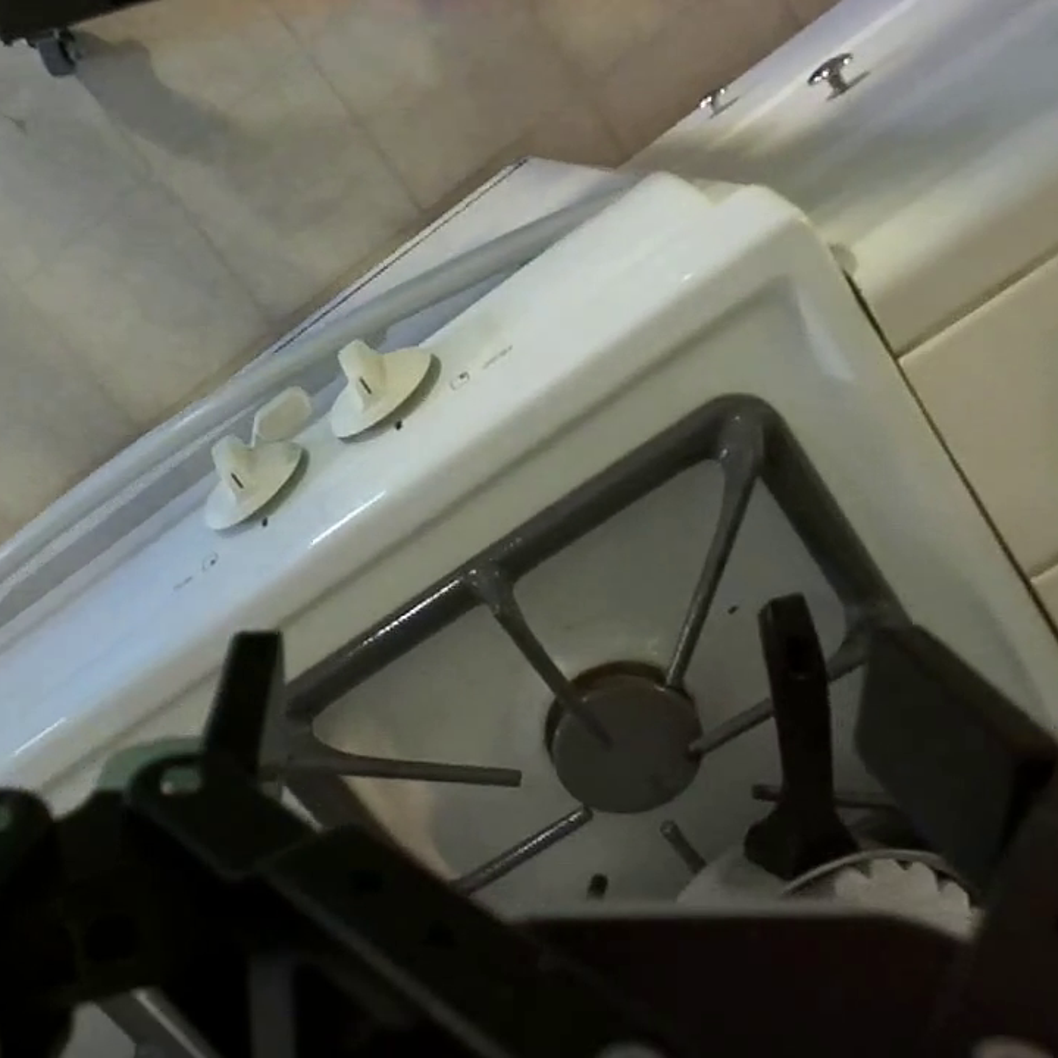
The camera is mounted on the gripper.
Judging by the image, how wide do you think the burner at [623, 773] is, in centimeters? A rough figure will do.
About 7 centimeters across.
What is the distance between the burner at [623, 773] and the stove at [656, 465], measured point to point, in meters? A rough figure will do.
Close to 0.15 meters.
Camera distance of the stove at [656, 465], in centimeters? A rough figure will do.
That's 42 centimeters.
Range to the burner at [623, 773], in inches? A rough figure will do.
About 19 inches from the camera.
